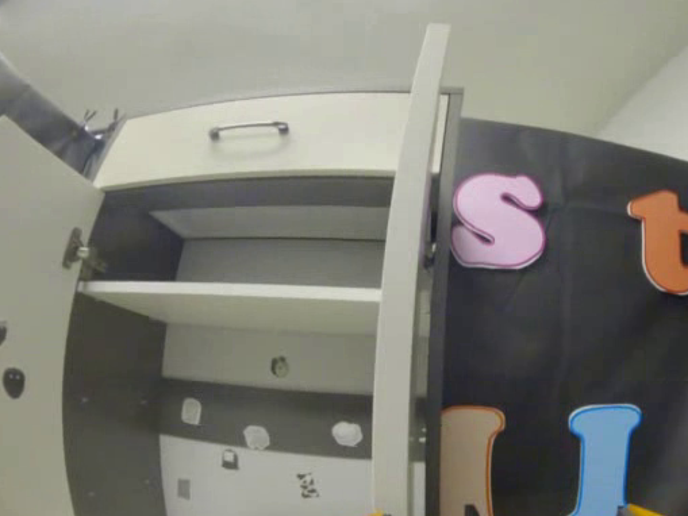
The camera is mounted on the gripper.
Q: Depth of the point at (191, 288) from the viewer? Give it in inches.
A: 19.6 inches
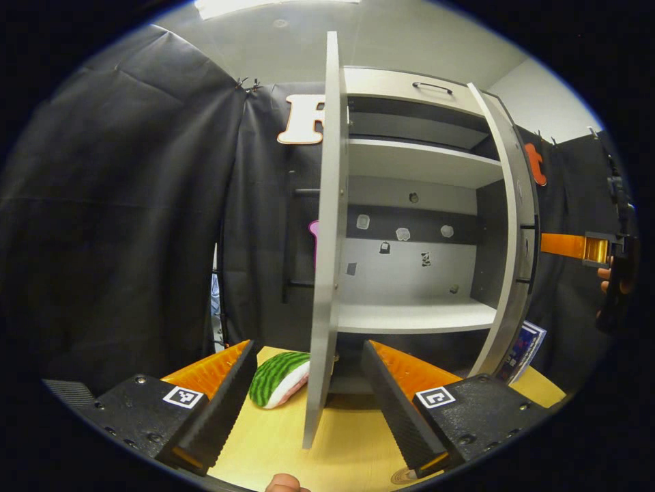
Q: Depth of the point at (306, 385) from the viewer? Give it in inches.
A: 21.3 inches
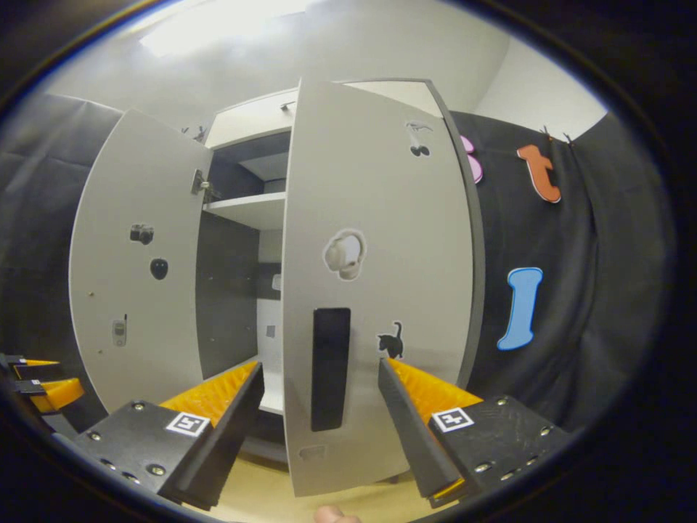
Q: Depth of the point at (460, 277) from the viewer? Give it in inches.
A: 11.3 inches
